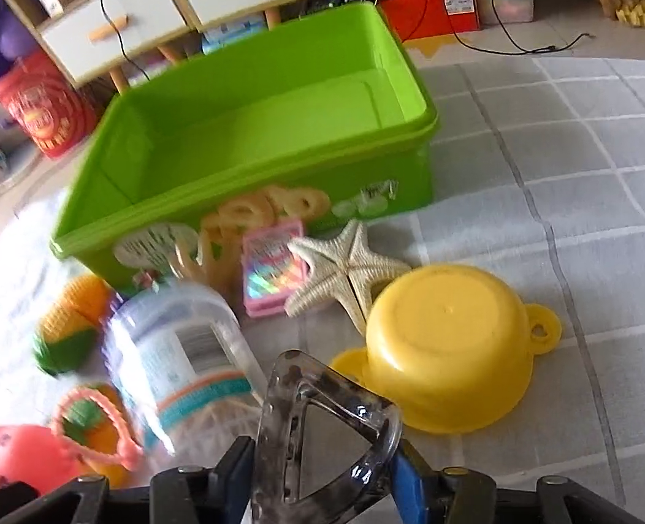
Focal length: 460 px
Measured in 3D, the distance from point (495, 342) to point (56, 254) is 257 mm.
Measured in 3D, the distance from point (197, 129) to point (489, 32) is 853 mm.
Measured in 3D, the distance from point (330, 91) to point (213, 369) is 282 mm.
Of point (489, 32) and point (197, 129), the one sitting further away is point (489, 32).
In this image, the depth of point (330, 91) is roughly 376 mm.
The camera is separated from point (56, 254) by 259 mm.
Seen from the camera, of point (470, 111) and point (495, 342) the further one is point (470, 111).
